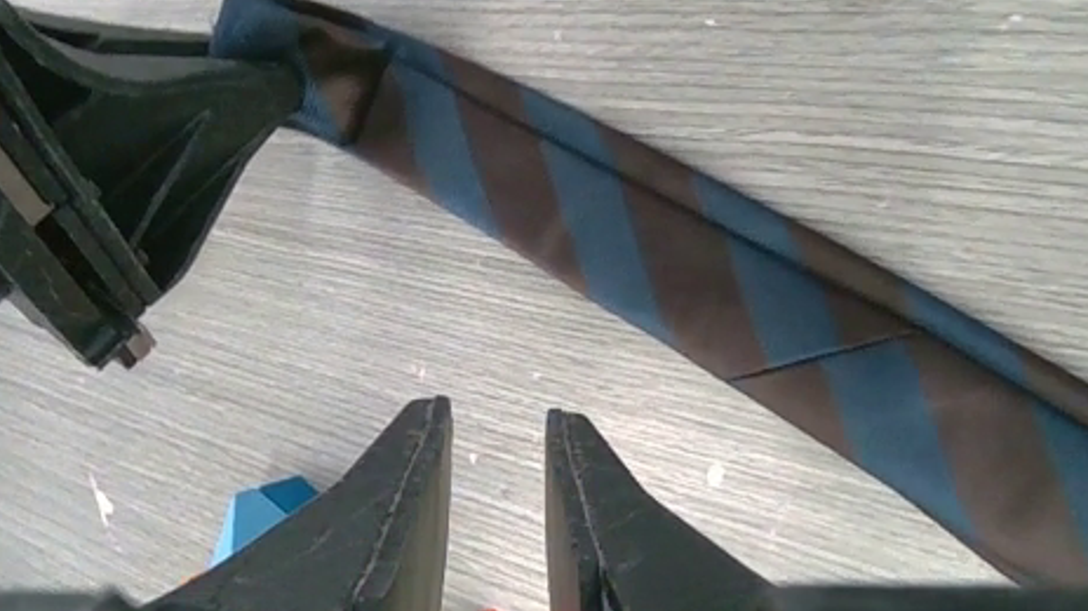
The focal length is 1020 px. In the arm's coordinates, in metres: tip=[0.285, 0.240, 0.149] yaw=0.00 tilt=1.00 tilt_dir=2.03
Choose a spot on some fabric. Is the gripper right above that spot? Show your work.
Fabric: pixel (1082, 499)
Where the gripper would land: (785, 375)
Offset right in the image ~ 0.065 m
Offset up in the image ~ -0.024 m
Image right, in the arm's axes = (cos(yaw), sin(yaw)) = (cos(0.00), sin(0.00)) = (1.000, 0.000)
Image up, in the arm's axes = (-sin(yaw), cos(yaw)) = (0.000, 1.000)
Move = offset right * image right + offset up * image up = 0.065 * (1.000, 0.000) + (-0.024) * (0.000, 1.000) = (0.065, -0.024) m
New position = tip + move = (0.285, 0.240) + (0.065, -0.024) = (0.350, 0.216) m
Distance to move = sqrt(0.065**2 + (-0.024)**2) = 0.069 m
Lined up (within 0.02 m)? 0.069 >= 0.02, so no
